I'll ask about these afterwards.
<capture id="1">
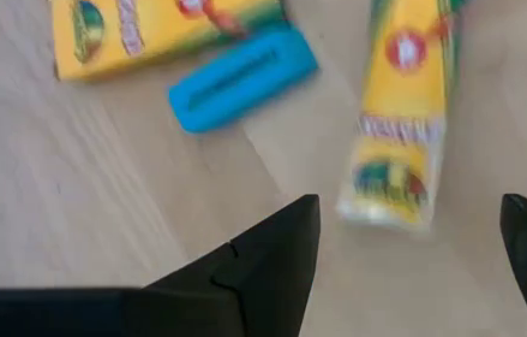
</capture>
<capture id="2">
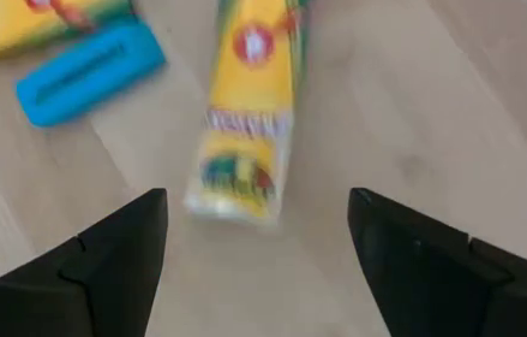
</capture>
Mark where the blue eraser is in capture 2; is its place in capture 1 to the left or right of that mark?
right

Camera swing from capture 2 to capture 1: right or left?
left

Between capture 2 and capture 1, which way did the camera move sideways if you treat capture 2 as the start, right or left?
left

